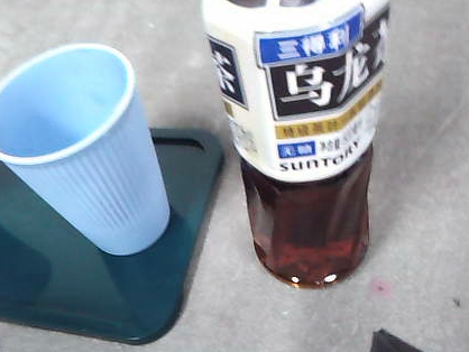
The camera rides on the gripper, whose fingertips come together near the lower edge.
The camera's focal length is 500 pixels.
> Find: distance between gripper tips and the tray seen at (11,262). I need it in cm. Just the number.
24.3
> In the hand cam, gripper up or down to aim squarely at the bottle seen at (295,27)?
up
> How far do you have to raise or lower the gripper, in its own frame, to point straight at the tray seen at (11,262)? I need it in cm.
7.2 down
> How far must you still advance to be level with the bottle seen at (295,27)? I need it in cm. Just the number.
5.6
